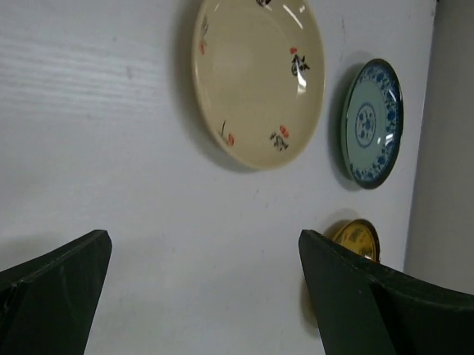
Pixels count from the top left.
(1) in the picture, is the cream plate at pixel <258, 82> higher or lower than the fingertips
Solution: higher
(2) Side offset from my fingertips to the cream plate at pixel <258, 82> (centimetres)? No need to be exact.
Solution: right by 4 centimetres
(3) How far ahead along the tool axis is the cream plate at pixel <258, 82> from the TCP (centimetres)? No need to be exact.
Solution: ~16 centimetres
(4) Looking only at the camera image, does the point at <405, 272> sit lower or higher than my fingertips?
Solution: lower
